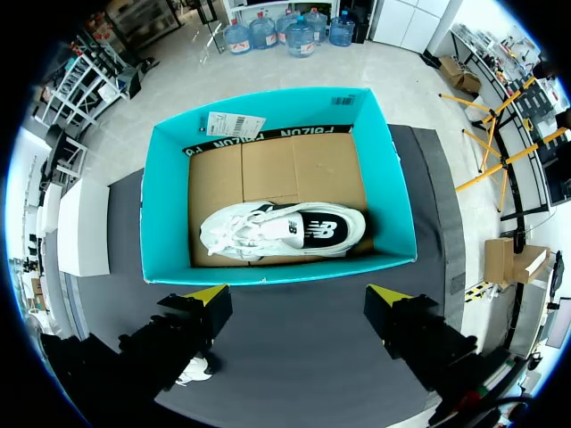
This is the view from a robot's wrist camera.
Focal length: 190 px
If the paper tag near (223,124) tows the black insole behind it, which way is the pair heading in the image, left or right? left
If a banner gradually covered the image from the bottom up, which of the black insole or the paper tag near (223,124) would be hidden first? the black insole
Would pulling the black insole toward the paper tag near (223,124) mean dragging it to the left in the image? yes
